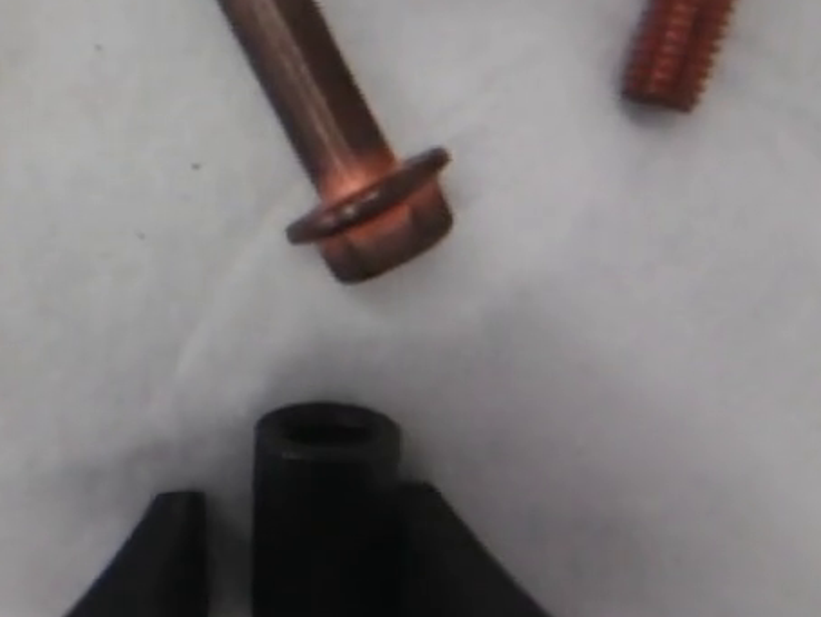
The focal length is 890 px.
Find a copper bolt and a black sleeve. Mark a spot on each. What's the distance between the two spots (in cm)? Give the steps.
Copper bolt: pixel (301, 56), depth ≈ 9.4 cm
Black sleeve: pixel (326, 579), depth ≈ 10.1 cm
Difference across the image ≈ 5.8 cm
Depth difference = 10.1 - 9.4 = 0.7 cm
Distance = √(difference across the image² + depth difference²) = √(5.8² + 0.7²) = 5.8 cm
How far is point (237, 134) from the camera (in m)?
0.105
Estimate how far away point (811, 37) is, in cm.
10.6
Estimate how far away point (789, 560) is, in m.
0.121
